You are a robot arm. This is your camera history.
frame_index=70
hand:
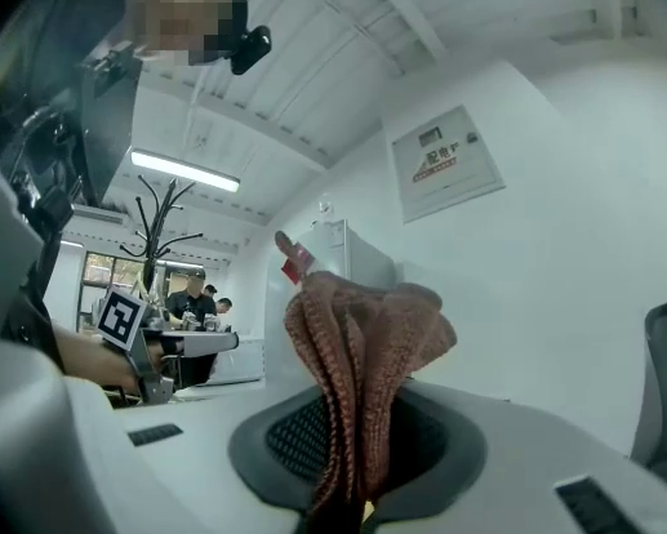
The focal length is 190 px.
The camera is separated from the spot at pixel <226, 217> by 9.4 feet.
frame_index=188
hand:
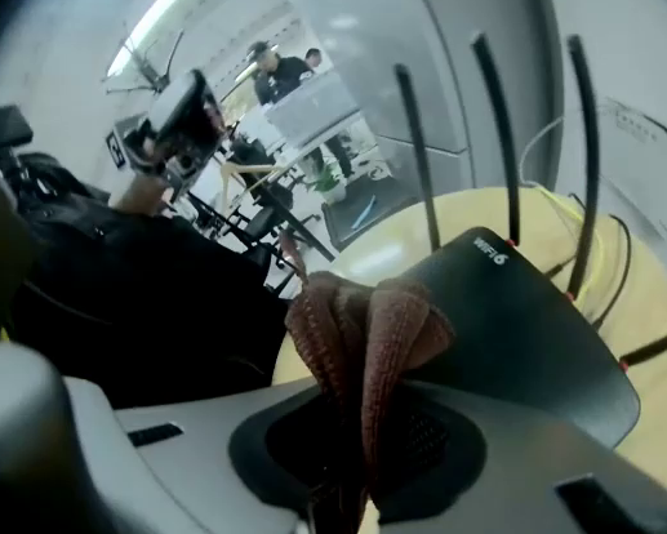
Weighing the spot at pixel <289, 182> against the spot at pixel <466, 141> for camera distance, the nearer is the spot at pixel <466, 141>.
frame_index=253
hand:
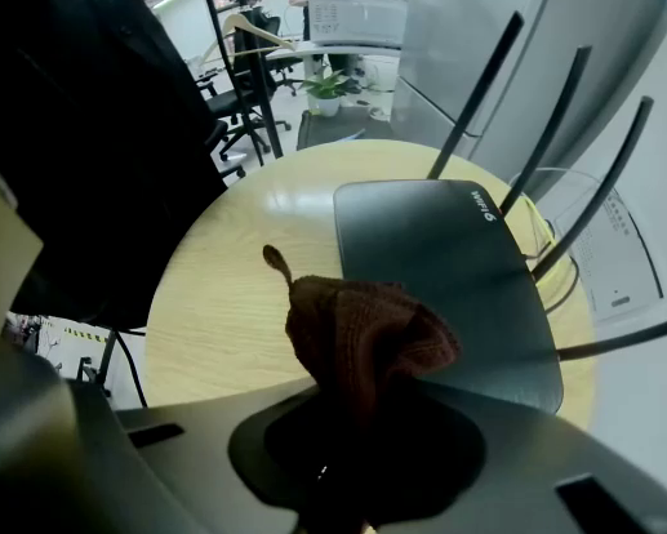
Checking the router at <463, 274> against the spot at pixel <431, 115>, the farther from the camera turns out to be the spot at pixel <431, 115>.
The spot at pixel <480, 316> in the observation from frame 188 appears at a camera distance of 0.4 feet.
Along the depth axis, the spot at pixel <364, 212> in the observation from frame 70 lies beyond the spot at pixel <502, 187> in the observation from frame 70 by 2.8 feet.
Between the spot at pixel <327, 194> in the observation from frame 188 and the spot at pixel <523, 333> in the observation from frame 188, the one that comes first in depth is the spot at pixel <523, 333> in the observation from frame 188.
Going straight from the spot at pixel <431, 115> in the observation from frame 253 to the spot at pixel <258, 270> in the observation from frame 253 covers 2.2 feet.
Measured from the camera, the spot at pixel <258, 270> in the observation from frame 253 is 0.7 feet away.
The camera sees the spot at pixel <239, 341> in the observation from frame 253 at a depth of 0.6 feet.
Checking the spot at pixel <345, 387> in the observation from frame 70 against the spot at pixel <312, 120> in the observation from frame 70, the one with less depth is the spot at pixel <345, 387> in the observation from frame 70.
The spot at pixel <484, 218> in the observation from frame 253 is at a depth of 0.5 feet.
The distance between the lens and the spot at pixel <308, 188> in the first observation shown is 7.3 feet.
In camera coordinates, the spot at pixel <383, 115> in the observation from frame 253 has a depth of 2.5 feet.
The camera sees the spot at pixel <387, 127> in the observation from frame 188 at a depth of 2.0 feet.
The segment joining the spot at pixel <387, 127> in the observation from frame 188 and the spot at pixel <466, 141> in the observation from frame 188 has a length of 1.1 feet.
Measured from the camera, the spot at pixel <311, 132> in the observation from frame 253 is 2.3 feet away.
